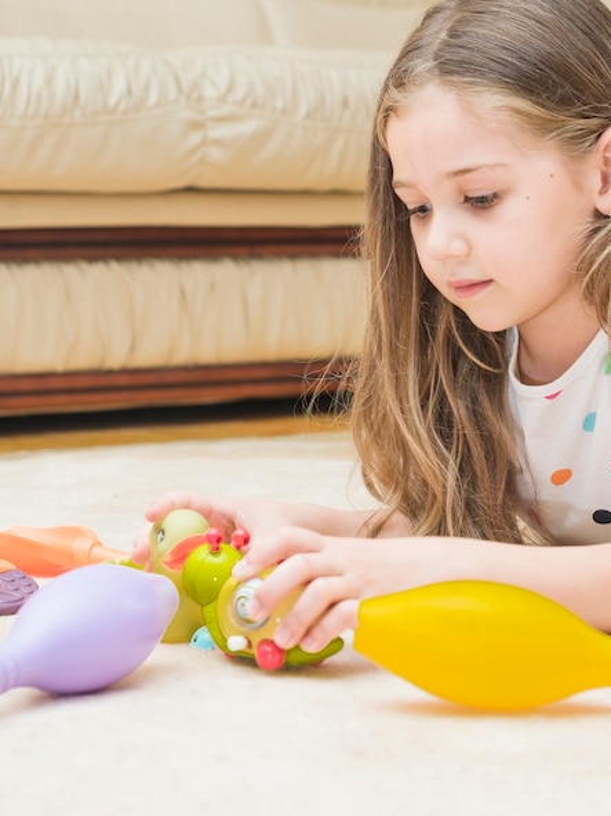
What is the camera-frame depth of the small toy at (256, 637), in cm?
159.0
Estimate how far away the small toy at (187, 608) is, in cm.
166.4
